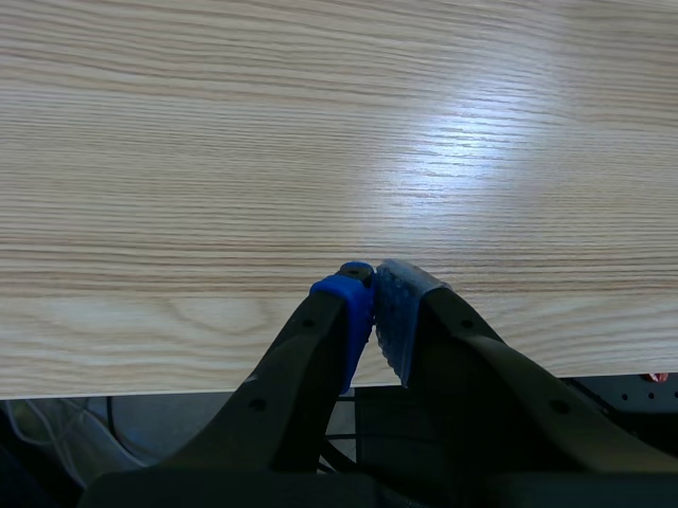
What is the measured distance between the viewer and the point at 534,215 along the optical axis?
18.8 cm

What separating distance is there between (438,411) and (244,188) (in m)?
0.116

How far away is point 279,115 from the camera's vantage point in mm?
179

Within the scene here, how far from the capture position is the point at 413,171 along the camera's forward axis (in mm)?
184

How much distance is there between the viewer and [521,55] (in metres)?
0.208

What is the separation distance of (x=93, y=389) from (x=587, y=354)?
0.196 meters

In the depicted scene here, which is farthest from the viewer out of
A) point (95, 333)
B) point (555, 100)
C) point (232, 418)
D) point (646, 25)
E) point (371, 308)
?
point (646, 25)

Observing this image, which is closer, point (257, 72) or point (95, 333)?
point (95, 333)

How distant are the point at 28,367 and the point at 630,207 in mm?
261

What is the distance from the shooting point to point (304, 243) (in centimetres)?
16.9

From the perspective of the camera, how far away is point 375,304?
12.8 cm

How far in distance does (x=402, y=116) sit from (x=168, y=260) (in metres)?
0.118

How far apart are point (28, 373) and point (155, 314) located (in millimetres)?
45

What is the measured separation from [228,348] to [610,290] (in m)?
0.168

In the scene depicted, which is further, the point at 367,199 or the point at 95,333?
the point at 367,199

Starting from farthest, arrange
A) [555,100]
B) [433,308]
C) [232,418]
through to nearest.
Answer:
1. [555,100]
2. [433,308]
3. [232,418]

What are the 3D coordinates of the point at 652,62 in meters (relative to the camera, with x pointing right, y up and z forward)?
(0.166, 0.107, 0.221)

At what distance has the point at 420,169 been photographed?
0.184 metres

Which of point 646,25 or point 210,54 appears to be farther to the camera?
point 646,25

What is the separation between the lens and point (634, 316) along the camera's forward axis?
185 millimetres

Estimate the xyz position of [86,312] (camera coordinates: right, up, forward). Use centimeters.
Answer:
(-9.3, -1.8, 15.0)

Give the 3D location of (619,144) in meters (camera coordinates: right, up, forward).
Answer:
(0.138, 0.059, 0.205)

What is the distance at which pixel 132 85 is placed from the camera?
0.172 metres
